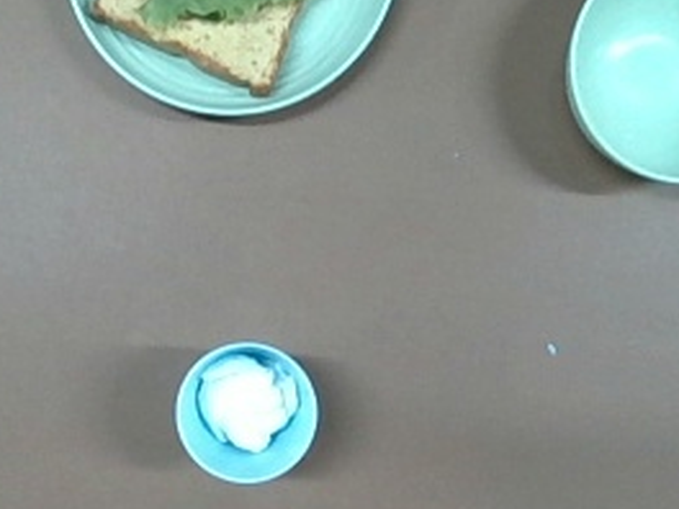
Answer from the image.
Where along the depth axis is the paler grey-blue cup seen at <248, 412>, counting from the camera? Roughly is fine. 0.58 m
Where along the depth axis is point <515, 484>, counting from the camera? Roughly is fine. 0.63 m
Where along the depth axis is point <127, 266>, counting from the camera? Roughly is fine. 0.61 m
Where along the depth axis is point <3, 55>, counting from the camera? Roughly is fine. 0.61 m
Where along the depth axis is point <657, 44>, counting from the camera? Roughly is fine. 0.64 m
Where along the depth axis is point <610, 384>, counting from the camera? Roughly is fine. 0.64 m
